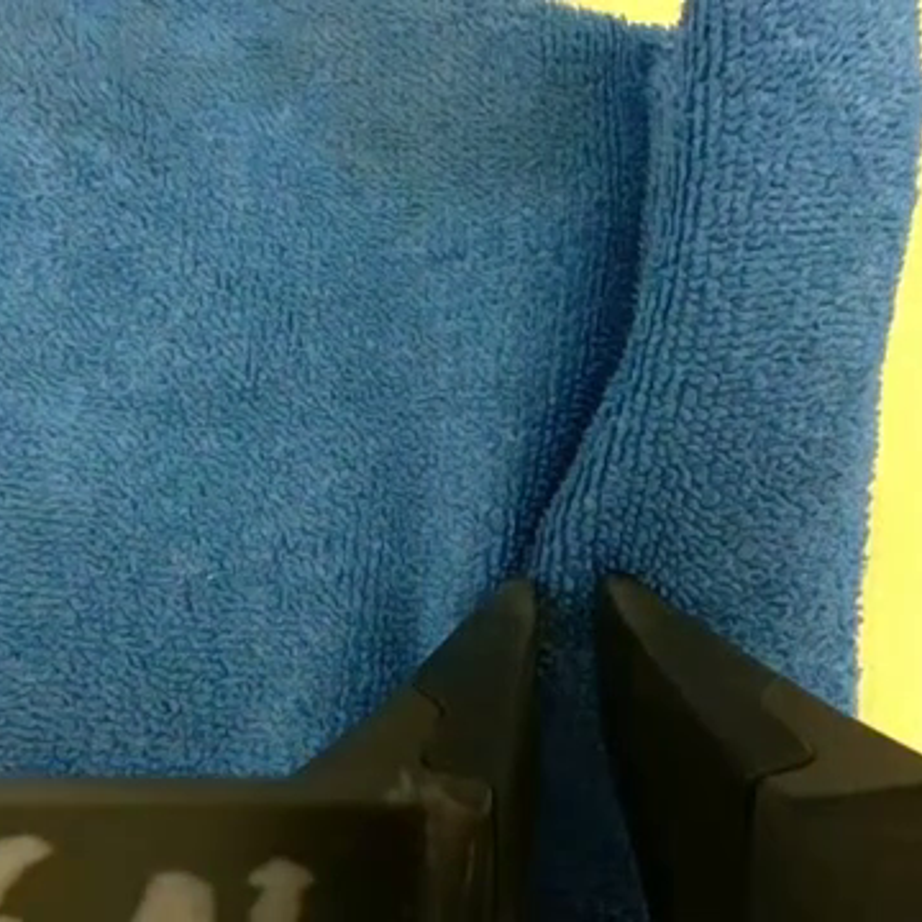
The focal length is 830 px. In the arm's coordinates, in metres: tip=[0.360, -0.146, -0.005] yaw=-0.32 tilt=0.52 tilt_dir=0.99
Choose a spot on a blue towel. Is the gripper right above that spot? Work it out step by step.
Blue towel: pixel (572, 526)
Going straight down, the gripper lands at: (556, 613)
Offset right in the picture ≈ -0.001 m
Offset up in the picture ≈ 0.011 m
Picture right, in the arm's axes = (cos(yaw), sin(yaw)) = (cos(-0.32), sin(-0.32)) = (0.949, -0.315)
Picture up, in the arm's axes = (-sin(yaw), cos(yaw)) = (0.315, 0.949)
Move = offset right × picture right + offset up × picture up = -0.001 × (0.949, -0.315) + 0.011 × (0.315, 0.949) = (0.003, 0.011) m
New position = tip + move = (0.360, -0.146) + (0.003, 0.011) = (0.363, -0.135) m
Length of the move = √(0.003² + 0.011²) = 0.011 m
Lined up (within 0.02 m)? 0.011 < 0.02, so yes
